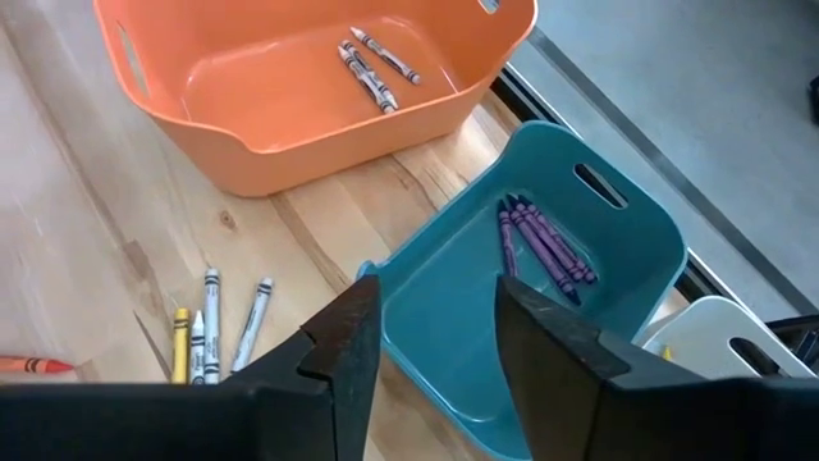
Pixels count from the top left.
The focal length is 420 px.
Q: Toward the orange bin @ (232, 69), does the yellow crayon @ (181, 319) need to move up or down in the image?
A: Up
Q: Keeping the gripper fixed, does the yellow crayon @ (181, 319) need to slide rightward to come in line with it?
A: Yep
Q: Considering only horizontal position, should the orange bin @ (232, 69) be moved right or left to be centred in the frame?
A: Right
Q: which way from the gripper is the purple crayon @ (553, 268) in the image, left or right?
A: Right
